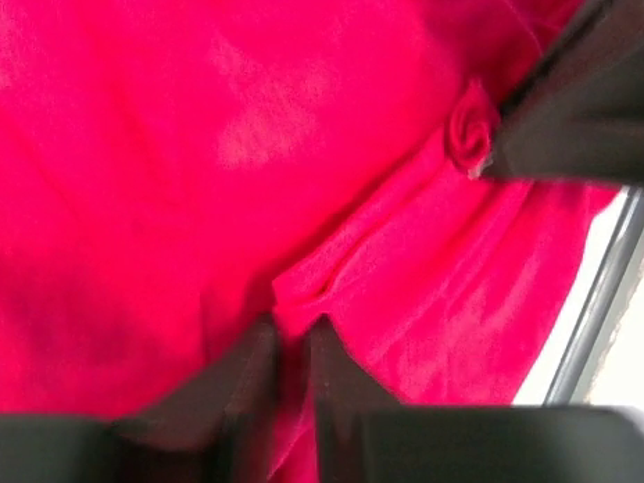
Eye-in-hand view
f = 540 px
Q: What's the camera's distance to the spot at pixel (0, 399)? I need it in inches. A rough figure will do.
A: about 5 inches
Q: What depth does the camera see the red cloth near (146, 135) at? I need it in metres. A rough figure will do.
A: about 0.13 metres
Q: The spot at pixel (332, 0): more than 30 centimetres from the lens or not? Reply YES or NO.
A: NO
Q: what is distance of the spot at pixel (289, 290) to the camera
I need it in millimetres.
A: about 143 millimetres
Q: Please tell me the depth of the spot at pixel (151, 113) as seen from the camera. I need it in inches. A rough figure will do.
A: about 5 inches
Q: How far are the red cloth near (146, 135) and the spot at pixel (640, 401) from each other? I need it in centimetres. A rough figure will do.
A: about 26 centimetres
